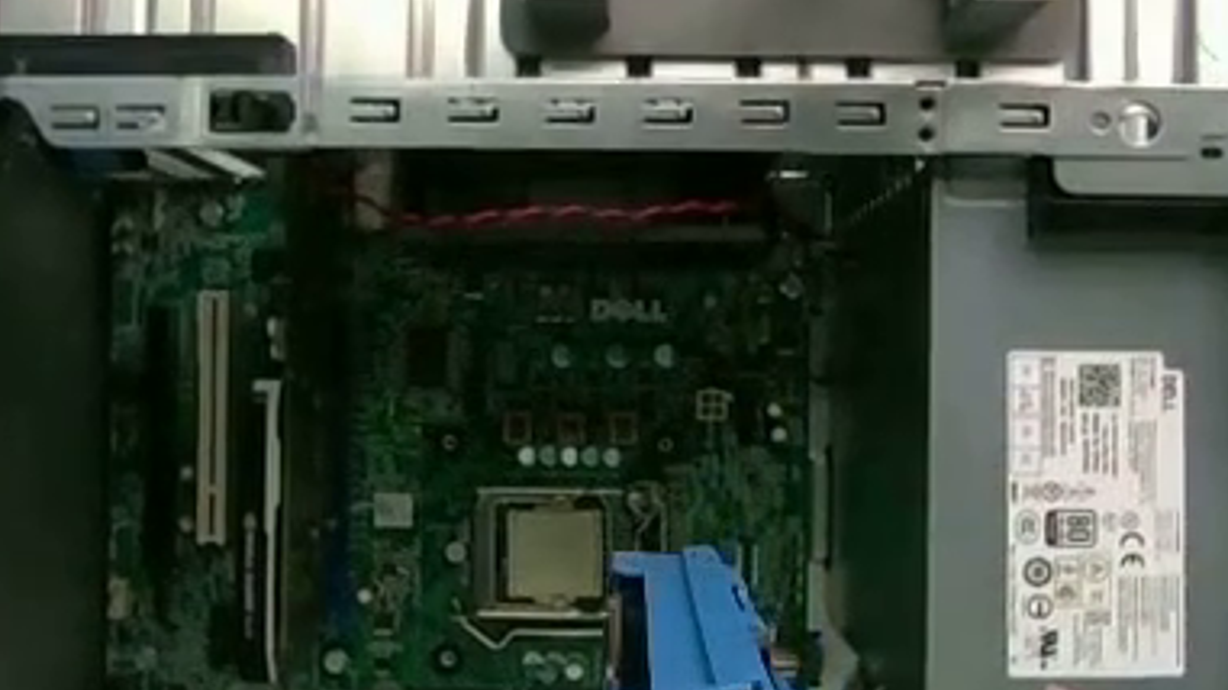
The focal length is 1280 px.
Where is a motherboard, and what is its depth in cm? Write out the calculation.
Pixel: (394, 440)
Opposite edges: (111, 532), (811, 544)
Size in pixels = √((811 - 111)² + (544 - 532)²) = 700 px
True size ≈ 24.3 cm
Depth = focal length × true size / size in pixels = 1280 × 24.3 / 700 = 44.4 cm
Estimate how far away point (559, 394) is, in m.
0.444
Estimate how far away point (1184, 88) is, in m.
0.291
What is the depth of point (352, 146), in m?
0.289
